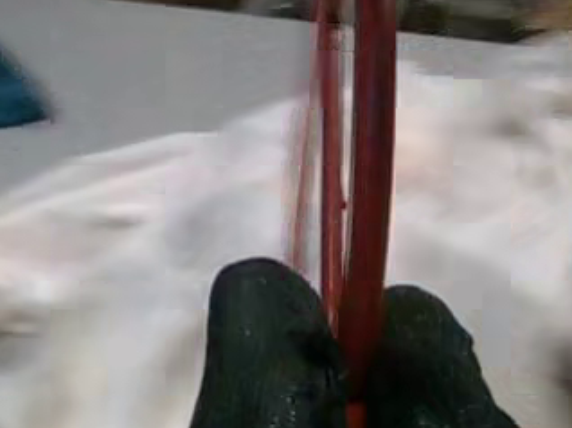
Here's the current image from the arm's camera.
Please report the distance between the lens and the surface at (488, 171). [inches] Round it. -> 11 inches.
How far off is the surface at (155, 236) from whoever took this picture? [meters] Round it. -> 0.27 meters.
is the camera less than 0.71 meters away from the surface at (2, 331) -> Yes.
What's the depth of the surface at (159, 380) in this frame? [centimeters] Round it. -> 22 centimeters.
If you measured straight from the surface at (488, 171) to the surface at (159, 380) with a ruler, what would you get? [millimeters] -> 141 millimeters.
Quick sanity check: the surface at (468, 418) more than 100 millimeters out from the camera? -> No.
